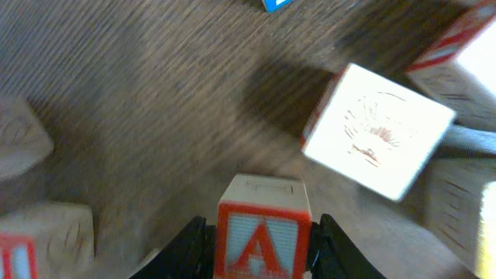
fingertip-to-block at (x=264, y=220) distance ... 34 mm
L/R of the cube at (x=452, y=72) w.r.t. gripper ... Right
